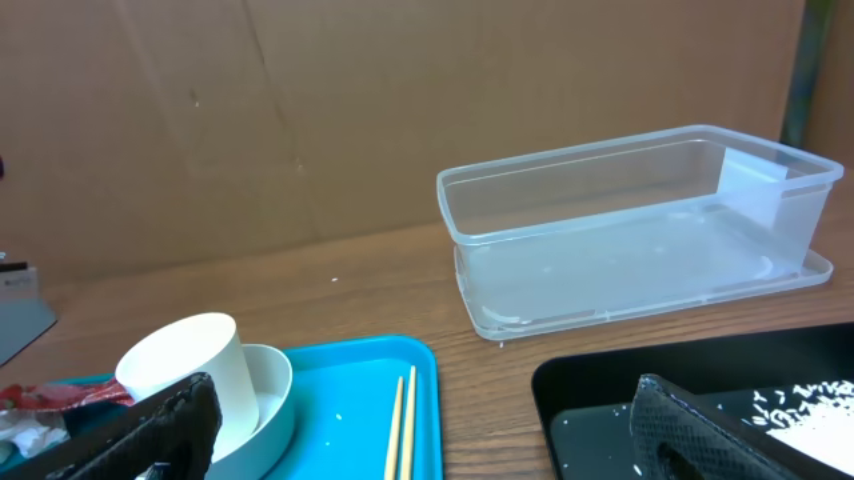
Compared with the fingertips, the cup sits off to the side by 156 mm left.
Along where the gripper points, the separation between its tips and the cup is 161 mm.
